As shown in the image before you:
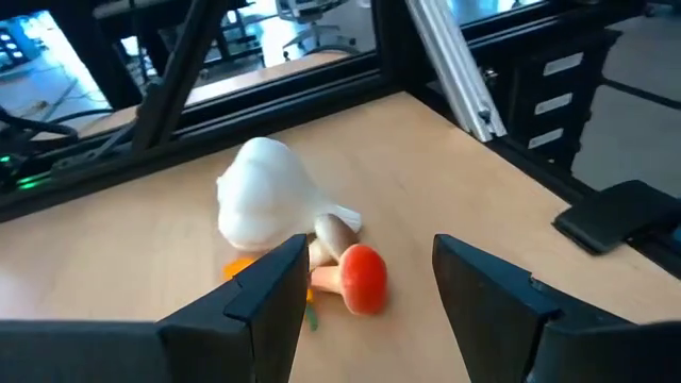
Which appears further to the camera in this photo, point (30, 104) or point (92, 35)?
point (30, 104)

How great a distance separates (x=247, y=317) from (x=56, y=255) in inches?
9.39

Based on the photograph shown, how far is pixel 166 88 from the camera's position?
24.9 centimetres

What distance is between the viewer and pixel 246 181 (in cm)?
16.5

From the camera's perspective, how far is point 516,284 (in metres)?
0.071

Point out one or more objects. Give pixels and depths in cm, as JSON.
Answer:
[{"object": "red-capped mushroom", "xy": [356, 279], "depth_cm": 14.2}, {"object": "white garlic bulb", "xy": [266, 197], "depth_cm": 16.7}]

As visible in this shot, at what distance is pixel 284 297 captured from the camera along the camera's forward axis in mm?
77

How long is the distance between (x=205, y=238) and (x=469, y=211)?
0.155 m

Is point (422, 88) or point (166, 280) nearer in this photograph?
point (166, 280)

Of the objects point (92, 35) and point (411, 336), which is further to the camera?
point (92, 35)

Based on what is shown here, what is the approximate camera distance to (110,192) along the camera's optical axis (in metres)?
0.275

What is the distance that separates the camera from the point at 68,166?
0.844ft

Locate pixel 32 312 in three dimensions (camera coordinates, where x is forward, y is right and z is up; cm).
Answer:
(18.8, -17.1, -6.4)

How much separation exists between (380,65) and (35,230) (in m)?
0.304

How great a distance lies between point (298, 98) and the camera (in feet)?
0.987

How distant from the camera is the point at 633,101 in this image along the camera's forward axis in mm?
1592

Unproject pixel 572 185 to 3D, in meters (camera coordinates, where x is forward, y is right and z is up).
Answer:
(0.188, 0.126, 0.005)

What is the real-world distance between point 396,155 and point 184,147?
172 millimetres
